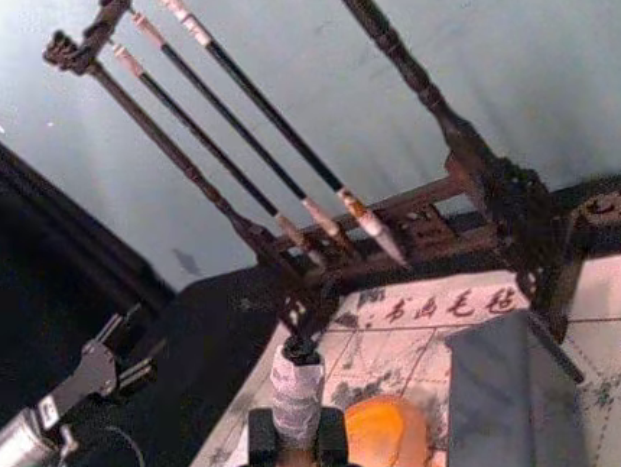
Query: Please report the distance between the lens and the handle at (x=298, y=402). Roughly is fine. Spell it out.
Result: fourteen centimetres
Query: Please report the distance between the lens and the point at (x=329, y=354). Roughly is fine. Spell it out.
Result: fifty-three centimetres
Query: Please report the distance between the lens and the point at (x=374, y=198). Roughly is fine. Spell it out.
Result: sixty-one centimetres
